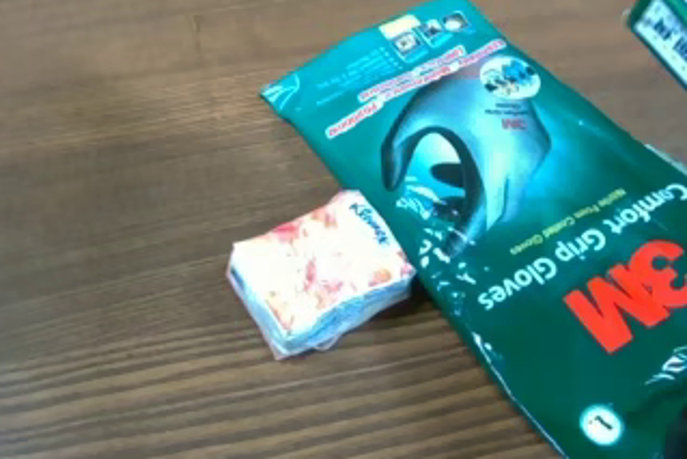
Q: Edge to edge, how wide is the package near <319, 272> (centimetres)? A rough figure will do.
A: 7 centimetres
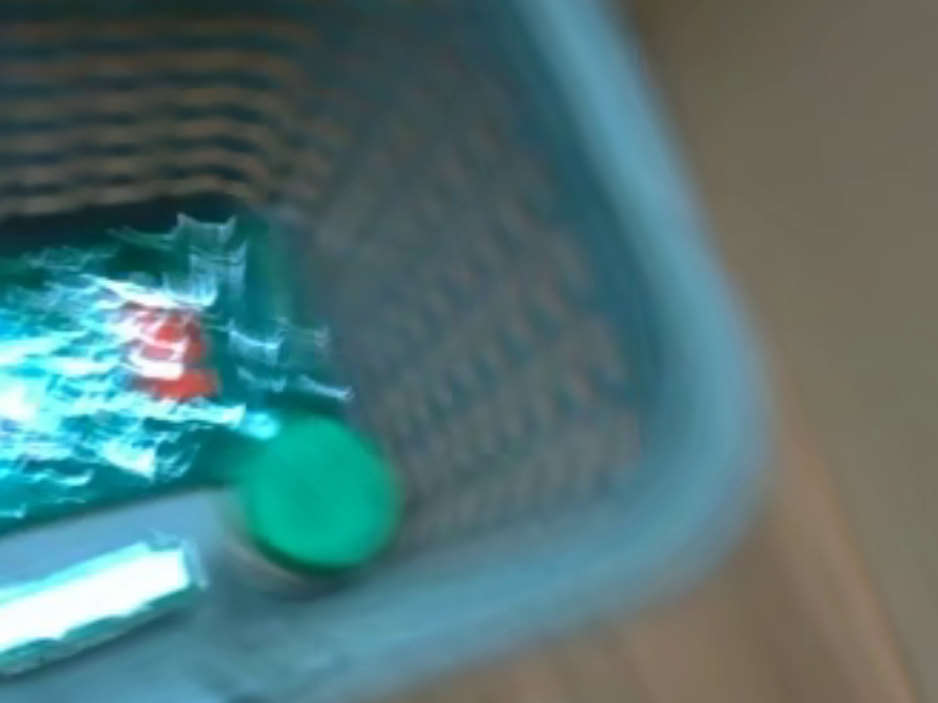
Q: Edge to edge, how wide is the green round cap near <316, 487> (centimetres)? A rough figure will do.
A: 7 centimetres
